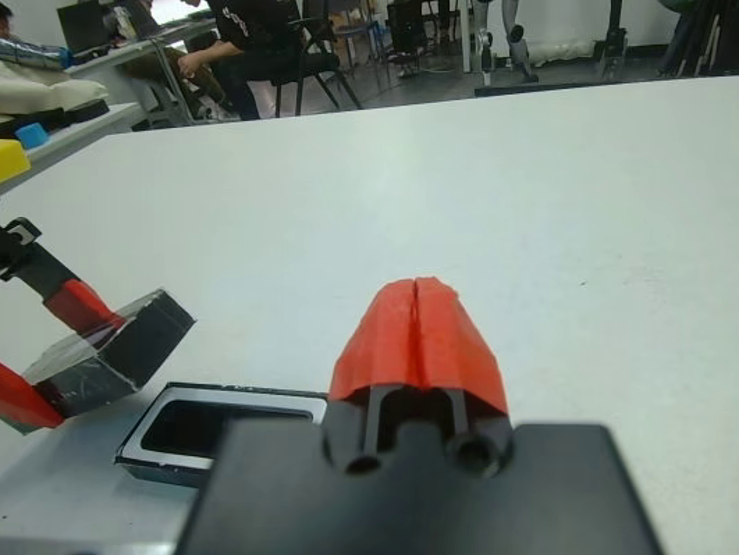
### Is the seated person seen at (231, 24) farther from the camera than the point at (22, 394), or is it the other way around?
Farther: the seated person seen at (231, 24)

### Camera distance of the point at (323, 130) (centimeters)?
The point at (323, 130) sits about 63.1 cm away.

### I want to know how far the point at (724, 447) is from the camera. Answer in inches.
Roughly 6.2 in from the viewpoint.

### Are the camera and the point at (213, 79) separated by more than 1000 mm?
yes

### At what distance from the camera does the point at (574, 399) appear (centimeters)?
19.4 cm.

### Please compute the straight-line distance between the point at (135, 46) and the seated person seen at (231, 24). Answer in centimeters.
That's roughly 73.4 cm.

